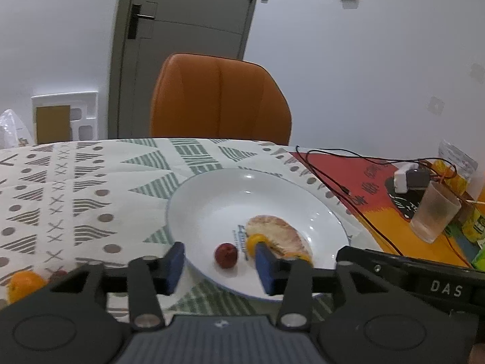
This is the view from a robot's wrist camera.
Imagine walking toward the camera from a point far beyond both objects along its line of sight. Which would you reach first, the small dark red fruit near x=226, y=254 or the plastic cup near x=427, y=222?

the plastic cup

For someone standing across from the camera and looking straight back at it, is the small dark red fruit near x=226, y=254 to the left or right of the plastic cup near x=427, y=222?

right

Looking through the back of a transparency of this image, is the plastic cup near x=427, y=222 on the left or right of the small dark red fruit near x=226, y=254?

left

